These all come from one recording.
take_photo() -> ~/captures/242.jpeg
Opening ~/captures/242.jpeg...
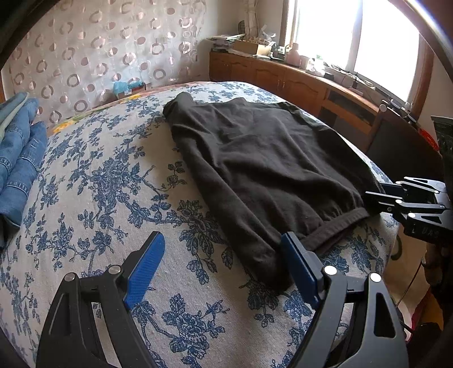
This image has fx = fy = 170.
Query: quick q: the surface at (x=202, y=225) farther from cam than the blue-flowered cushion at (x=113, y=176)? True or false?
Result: false
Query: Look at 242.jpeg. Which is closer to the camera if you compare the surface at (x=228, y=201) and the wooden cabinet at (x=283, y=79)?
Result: surface at (x=228, y=201)
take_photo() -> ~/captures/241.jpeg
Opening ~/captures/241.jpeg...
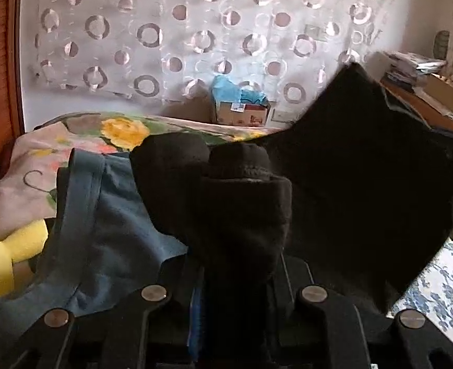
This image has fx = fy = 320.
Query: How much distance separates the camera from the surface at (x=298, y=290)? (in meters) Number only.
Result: 0.079
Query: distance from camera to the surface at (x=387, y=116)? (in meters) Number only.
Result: 0.158
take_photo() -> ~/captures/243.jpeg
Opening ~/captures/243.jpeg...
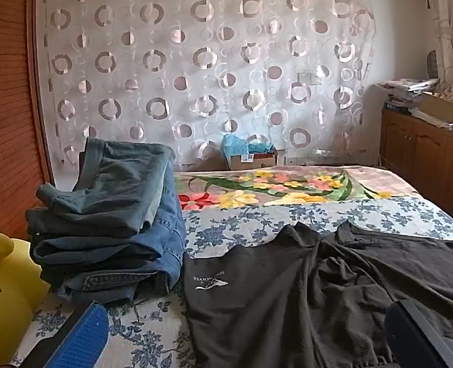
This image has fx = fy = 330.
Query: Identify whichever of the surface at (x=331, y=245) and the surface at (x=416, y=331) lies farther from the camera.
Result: surface at (x=331, y=245)
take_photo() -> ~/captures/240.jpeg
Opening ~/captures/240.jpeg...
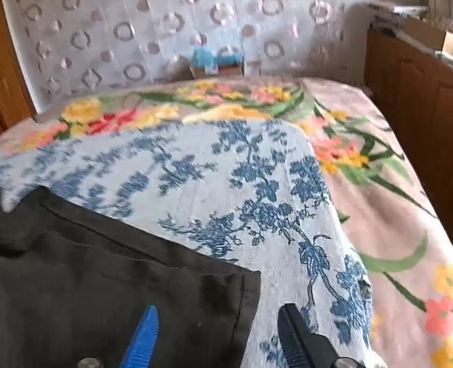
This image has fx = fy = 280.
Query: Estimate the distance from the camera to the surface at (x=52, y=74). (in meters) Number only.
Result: 1.776
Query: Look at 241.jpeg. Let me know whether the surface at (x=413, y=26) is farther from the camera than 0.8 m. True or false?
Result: true
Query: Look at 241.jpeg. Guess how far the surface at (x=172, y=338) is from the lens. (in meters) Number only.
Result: 0.068
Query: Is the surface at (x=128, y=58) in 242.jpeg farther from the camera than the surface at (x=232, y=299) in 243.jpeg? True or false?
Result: true
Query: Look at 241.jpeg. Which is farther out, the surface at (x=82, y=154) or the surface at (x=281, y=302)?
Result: surface at (x=82, y=154)
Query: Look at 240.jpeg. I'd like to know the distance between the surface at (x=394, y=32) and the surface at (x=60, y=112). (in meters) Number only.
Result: 1.825
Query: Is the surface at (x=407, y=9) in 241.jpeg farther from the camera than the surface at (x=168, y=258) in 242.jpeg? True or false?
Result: true
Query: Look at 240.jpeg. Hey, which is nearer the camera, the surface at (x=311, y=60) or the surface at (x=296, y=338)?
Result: surface at (x=296, y=338)
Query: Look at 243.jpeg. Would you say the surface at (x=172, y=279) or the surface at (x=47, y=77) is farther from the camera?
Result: surface at (x=47, y=77)
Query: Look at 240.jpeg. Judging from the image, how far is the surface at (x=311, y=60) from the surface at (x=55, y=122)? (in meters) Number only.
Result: 1.492
